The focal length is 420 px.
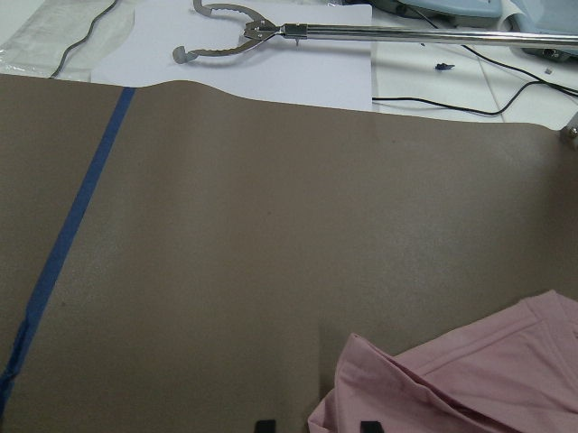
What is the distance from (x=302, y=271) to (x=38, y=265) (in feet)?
0.50

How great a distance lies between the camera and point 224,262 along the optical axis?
255 millimetres

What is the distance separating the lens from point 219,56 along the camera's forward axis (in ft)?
1.82

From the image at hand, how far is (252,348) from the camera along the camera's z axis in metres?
0.23

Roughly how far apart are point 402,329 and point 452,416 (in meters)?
0.05

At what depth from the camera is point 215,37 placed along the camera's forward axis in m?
0.59

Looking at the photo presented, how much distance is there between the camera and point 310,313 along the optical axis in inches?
9.48

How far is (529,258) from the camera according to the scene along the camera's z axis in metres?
0.28

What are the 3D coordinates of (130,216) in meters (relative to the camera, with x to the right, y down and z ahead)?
(-0.101, -0.002, 0.268)

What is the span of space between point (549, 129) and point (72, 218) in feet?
1.25

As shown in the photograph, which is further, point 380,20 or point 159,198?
point 380,20

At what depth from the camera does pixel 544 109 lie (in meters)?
0.56

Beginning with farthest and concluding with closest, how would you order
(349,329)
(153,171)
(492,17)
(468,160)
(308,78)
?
1. (492,17)
2. (308,78)
3. (468,160)
4. (153,171)
5. (349,329)

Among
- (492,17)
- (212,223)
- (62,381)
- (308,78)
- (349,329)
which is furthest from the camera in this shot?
(492,17)

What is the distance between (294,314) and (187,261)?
7.2cm

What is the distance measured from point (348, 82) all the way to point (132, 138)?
32.9 cm

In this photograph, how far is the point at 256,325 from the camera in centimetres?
23.3

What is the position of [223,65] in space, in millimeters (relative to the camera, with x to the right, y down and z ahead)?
(-86, -201, 548)

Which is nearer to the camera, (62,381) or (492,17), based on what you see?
(62,381)

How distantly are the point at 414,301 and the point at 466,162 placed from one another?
0.452 ft

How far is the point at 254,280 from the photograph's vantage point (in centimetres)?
25.0

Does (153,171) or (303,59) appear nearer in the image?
(153,171)

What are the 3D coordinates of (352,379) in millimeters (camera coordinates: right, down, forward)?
(33, 84, 220)
